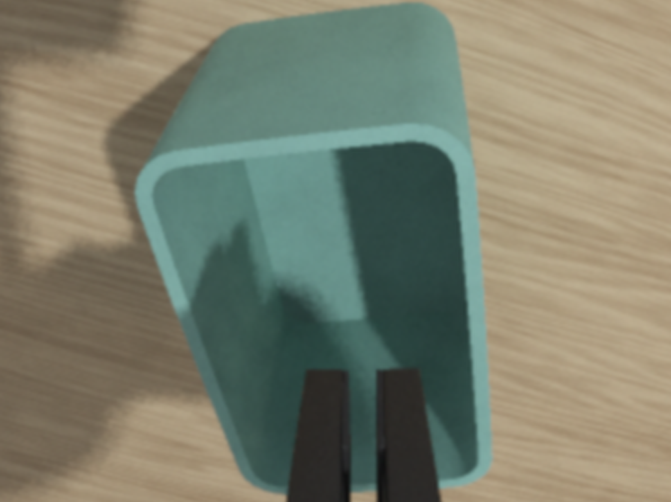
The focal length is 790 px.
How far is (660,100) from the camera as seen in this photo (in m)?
0.234

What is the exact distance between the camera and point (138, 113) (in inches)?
9.95

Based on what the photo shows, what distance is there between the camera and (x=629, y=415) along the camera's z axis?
1.048 ft

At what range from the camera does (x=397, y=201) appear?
0.859 feet

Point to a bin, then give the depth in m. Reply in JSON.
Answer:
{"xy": [327, 230], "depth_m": 0.271}

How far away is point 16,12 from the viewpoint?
233 millimetres

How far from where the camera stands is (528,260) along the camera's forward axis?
0.275 m

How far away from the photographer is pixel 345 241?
0.273 meters

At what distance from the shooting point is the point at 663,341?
293 mm
